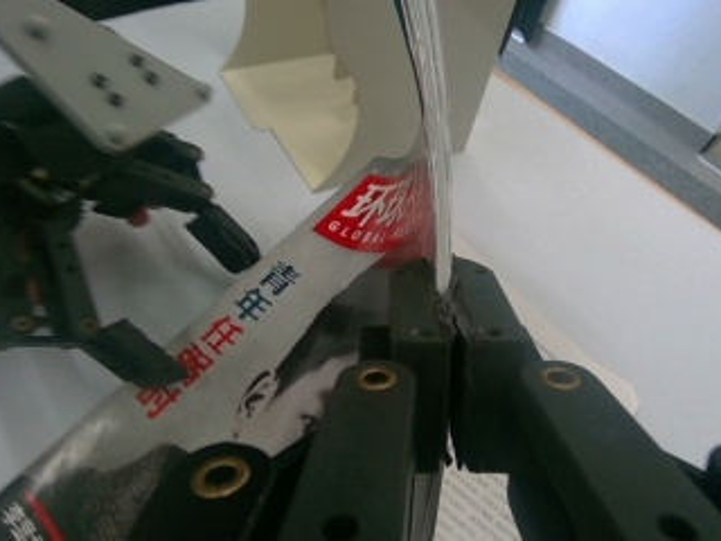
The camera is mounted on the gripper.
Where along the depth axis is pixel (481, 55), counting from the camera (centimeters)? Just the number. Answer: 32.7
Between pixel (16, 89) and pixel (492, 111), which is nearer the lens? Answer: pixel (16, 89)
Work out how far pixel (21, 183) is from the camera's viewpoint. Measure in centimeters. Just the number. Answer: 18.9
